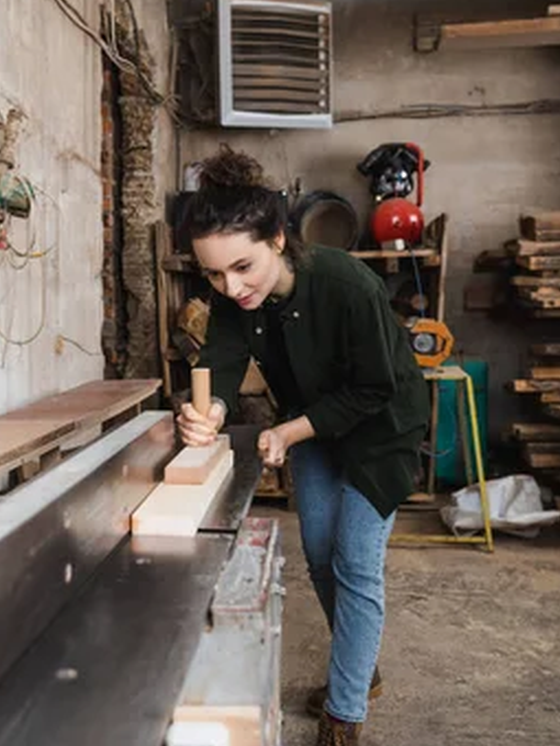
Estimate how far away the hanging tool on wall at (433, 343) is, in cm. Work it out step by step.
Edges: (430, 318), (430, 368)
Actual span ≈ 24.7 cm
Span in pixels = 368 − 318 = 50 px
Focal length ≈ 850 px
Depth = focal length × actual span ÷ span in pixels = 850 × 24.7 ÷ 50 = 419.9 cm
